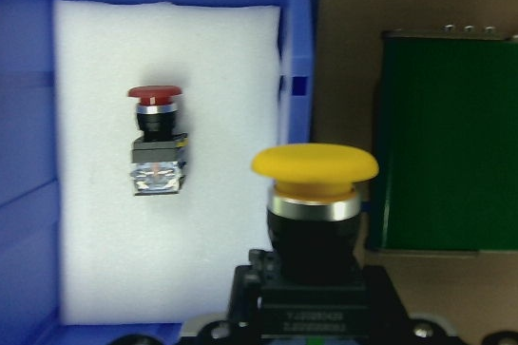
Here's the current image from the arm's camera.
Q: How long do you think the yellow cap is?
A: ~4 centimeters.
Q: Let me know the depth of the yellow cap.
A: ~14 centimeters.
